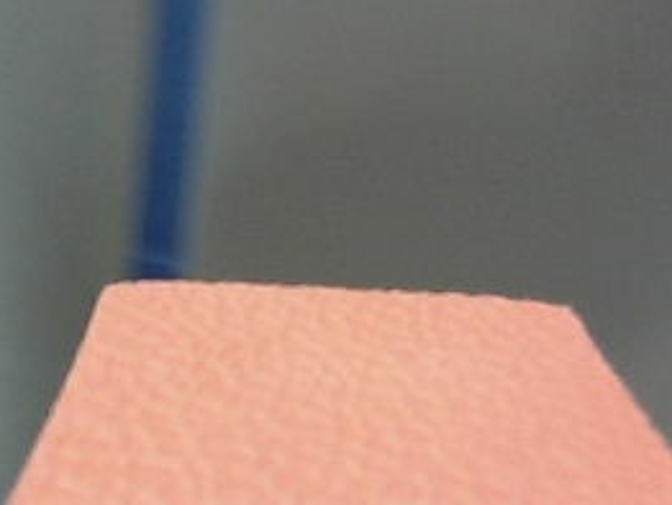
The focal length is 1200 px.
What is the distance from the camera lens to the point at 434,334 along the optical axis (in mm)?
140

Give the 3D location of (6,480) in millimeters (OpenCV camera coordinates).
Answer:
(-63, 43, 227)

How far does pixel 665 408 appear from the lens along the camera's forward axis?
0.225 m

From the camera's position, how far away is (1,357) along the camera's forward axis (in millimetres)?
220

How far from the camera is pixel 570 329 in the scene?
0.486ft

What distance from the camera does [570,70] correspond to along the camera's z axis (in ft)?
0.681

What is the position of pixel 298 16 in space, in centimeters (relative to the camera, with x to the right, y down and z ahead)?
(-0.6, -4.0, 20.4)

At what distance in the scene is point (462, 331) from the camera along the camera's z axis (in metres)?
0.142

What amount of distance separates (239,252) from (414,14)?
52mm

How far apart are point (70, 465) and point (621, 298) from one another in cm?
13.8

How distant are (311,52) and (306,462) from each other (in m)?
0.113

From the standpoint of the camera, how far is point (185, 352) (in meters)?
0.127

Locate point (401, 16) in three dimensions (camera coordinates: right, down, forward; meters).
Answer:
(0.011, -0.040, 0.204)

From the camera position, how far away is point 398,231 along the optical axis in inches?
8.45

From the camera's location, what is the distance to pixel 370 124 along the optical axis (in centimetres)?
20.9

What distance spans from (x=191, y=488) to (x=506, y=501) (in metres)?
0.026

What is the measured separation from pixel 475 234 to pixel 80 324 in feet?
0.240

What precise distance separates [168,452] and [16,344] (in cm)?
12.2
